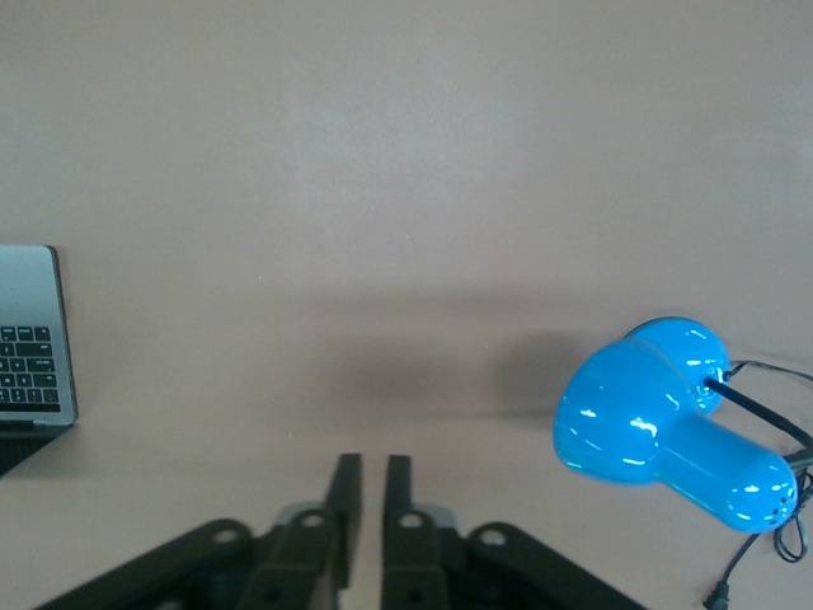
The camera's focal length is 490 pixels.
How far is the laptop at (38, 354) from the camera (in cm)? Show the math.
True size ≈ 22.5 cm
Edges: (38, 245), (38, 450)
Size in pixels = 450 − 245 = 205 px
Distance = focal length × true size / size in pixels = 490 × 22.5 / 205 = 53.8 cm
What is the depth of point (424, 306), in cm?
56.1
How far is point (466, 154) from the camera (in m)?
0.53
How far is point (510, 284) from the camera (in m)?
0.56
